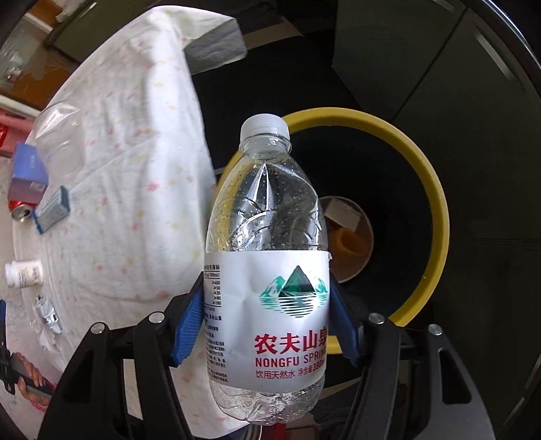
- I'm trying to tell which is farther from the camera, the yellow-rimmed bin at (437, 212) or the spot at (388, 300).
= spot at (388, 300)
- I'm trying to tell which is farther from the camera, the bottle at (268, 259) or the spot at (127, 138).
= spot at (127, 138)
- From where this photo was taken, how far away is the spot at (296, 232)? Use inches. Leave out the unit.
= 3.9
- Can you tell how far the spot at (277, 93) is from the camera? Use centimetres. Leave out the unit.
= 83.9
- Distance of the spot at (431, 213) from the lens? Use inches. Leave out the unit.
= 6.5
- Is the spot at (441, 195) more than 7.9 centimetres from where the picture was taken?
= Yes
